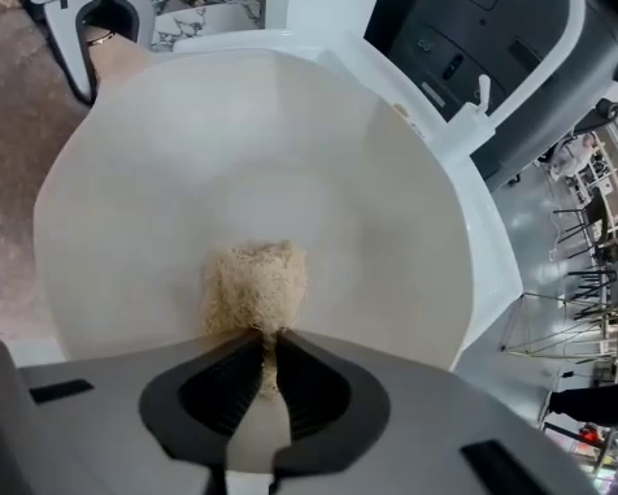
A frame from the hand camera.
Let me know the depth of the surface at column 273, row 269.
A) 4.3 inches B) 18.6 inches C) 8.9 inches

A)

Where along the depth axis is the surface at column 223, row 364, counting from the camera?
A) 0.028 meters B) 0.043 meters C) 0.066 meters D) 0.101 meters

C)

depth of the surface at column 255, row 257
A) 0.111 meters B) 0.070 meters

A)

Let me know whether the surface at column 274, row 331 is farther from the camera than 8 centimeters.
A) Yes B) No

A)

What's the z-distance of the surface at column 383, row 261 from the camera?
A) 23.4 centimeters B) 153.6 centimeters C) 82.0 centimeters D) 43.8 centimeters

A)

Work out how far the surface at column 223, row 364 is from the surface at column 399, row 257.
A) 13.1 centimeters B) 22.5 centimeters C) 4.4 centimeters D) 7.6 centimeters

B)

